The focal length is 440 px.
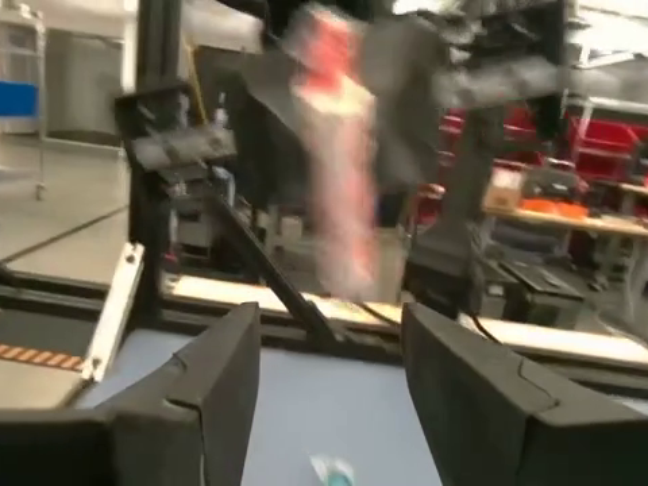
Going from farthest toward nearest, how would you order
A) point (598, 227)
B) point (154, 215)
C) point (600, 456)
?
point (598, 227)
point (154, 215)
point (600, 456)

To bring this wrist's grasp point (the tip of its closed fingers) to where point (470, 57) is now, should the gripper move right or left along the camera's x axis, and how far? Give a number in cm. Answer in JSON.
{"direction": "right", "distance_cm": 5.7}

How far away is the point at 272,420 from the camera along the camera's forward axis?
0.395m

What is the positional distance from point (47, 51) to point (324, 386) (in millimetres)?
4669

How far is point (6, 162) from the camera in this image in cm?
372.6

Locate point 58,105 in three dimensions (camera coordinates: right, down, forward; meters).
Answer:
(-2.554, -1.319, 4.006)

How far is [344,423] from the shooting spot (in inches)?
16.11

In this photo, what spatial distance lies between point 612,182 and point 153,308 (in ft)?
13.129

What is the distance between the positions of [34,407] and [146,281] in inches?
6.81

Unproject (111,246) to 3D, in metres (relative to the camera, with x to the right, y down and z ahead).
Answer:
(-1.560, 0.025, 3.089)

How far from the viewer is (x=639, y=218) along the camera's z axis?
3.259 metres

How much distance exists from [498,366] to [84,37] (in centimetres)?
481.7

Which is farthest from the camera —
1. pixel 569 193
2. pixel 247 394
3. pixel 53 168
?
pixel 53 168

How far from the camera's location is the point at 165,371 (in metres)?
0.067

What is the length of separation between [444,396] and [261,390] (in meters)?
0.380

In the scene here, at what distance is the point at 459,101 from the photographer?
181 millimetres

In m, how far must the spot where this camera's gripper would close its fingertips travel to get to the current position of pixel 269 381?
0.368

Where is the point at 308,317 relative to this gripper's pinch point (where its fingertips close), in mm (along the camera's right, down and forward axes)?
(-22, 70, 409)

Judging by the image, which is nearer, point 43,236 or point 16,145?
point 43,236

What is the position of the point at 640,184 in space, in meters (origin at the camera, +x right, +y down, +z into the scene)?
(2.446, -0.455, 3.565)

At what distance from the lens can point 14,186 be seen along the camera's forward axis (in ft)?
13.117

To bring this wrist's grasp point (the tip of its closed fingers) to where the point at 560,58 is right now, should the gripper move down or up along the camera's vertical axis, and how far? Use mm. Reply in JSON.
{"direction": "up", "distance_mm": 91}

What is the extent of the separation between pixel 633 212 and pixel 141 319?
384.1 cm

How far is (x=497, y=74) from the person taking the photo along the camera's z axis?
182 millimetres

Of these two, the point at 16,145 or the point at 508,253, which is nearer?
the point at 508,253

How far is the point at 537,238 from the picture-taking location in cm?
346.6

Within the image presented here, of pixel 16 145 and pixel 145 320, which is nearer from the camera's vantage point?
pixel 145 320
